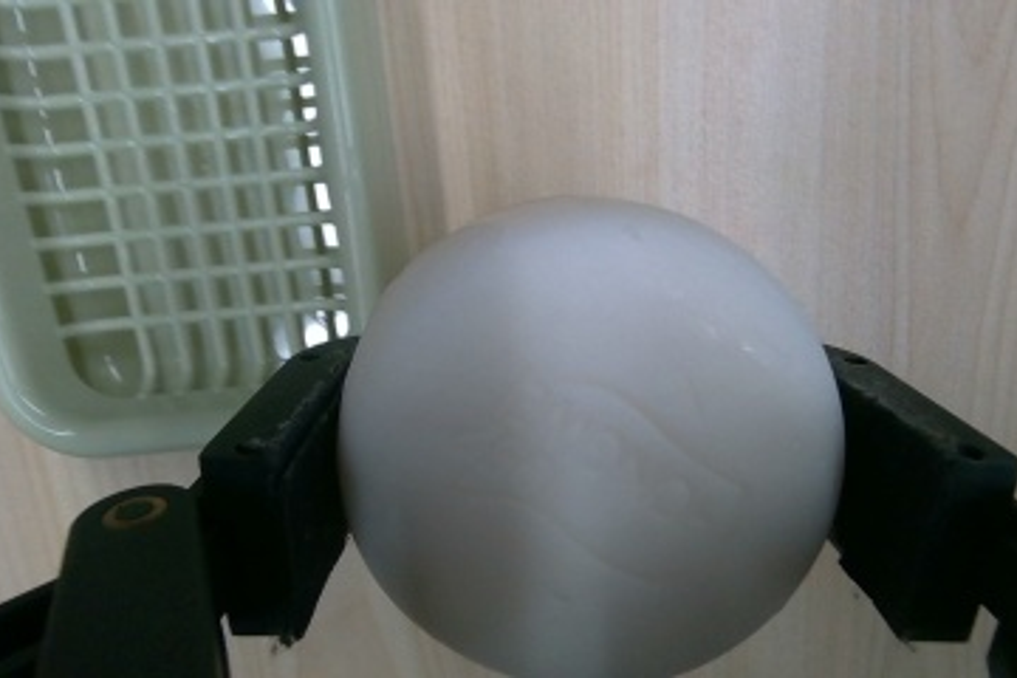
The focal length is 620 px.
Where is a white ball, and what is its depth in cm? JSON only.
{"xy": [591, 427], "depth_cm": 6.9}
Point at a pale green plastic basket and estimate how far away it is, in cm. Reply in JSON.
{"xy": [159, 165], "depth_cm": 13.5}
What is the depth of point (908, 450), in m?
0.072
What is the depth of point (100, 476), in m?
0.168
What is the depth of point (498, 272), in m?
0.070
